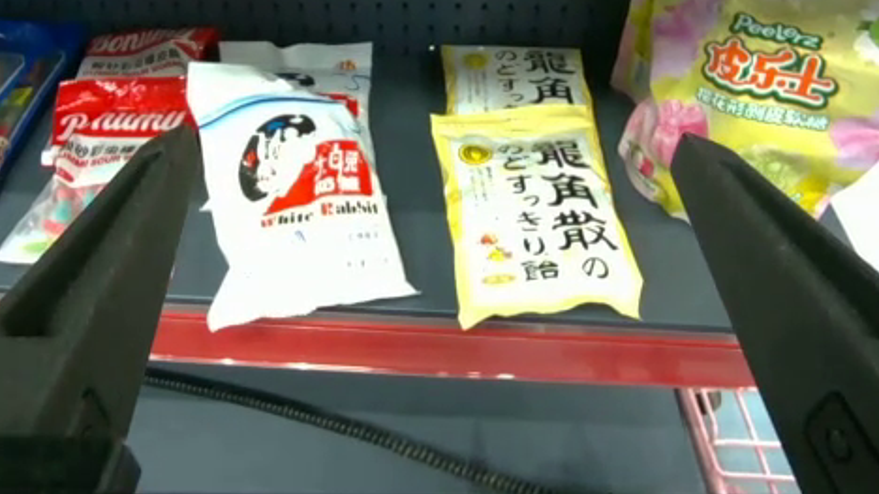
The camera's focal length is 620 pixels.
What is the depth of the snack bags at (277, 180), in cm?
38.1
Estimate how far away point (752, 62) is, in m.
0.326
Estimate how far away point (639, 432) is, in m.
0.621
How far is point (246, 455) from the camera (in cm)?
62.3
